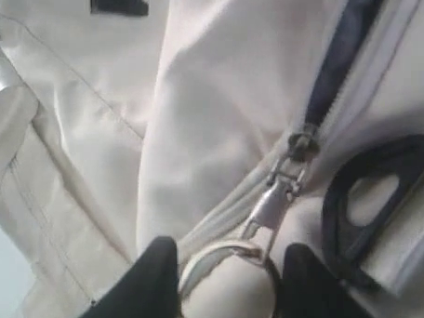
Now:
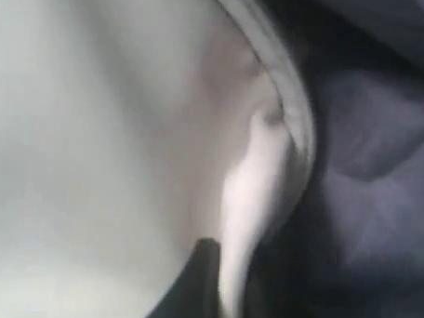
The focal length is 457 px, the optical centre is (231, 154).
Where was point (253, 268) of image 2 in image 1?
on the gripper
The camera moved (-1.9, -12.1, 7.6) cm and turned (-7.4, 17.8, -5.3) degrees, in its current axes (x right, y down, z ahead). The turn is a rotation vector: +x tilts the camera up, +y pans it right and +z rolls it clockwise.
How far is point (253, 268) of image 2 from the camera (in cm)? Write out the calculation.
In image 1: it moves with the camera, so can't triangulate
Depth ~ 10.0 cm
